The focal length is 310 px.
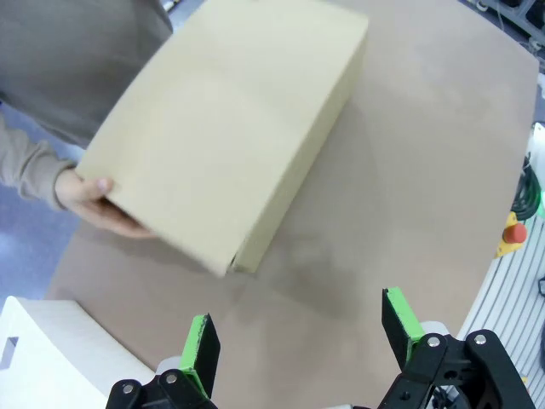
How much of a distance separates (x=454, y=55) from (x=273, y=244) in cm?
48.1

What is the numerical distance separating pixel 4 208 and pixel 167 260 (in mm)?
1979

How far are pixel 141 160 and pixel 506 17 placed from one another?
2461mm

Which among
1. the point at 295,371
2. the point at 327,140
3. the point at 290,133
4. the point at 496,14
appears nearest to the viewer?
the point at 290,133

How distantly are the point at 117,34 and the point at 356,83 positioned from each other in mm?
397

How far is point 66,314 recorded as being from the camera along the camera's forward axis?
14.21 inches

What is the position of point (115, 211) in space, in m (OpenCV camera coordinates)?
(-0.184, 0.003, 0.331)

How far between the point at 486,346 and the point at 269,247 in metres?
0.354

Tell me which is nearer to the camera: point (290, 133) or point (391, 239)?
point (290, 133)

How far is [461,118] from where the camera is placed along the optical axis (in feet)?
1.448

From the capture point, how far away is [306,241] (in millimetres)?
421

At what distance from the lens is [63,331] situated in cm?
31.6

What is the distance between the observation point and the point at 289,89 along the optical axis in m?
0.316

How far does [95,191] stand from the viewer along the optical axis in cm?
29.7

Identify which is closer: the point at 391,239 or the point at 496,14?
the point at 391,239

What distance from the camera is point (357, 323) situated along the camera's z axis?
1.301 ft

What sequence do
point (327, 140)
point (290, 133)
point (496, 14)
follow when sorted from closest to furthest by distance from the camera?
point (290, 133)
point (327, 140)
point (496, 14)

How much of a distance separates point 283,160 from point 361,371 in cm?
30.9

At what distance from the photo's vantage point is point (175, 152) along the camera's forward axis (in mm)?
310

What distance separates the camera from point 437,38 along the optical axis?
47.2 cm

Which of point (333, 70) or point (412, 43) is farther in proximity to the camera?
point (412, 43)

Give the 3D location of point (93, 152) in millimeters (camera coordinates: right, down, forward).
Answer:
(-210, -65, 316)

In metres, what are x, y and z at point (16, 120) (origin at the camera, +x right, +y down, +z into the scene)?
(-1.840, -0.635, 1.612)
